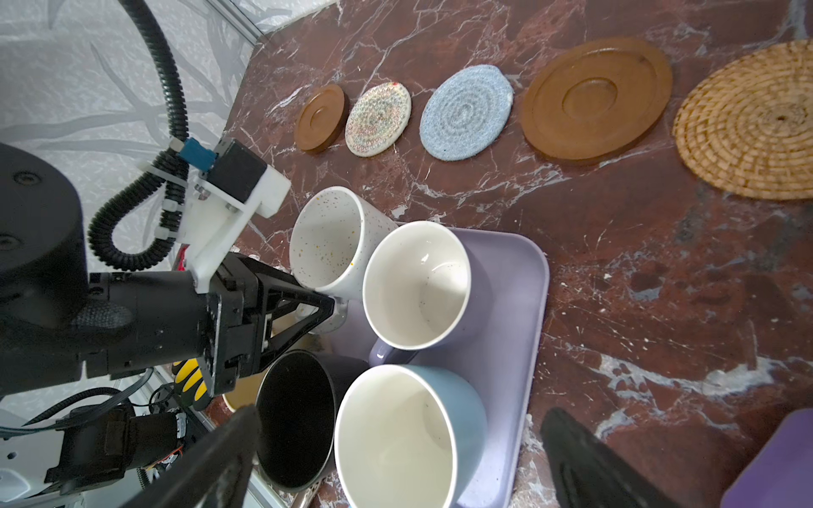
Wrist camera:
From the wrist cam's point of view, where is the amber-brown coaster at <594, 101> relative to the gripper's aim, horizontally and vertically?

right by 17.6 centimeters and up by 8.8 centimeters

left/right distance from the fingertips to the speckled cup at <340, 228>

left by 5.2 centimeters

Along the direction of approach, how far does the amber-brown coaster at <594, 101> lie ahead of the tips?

around 21.6 centimeters

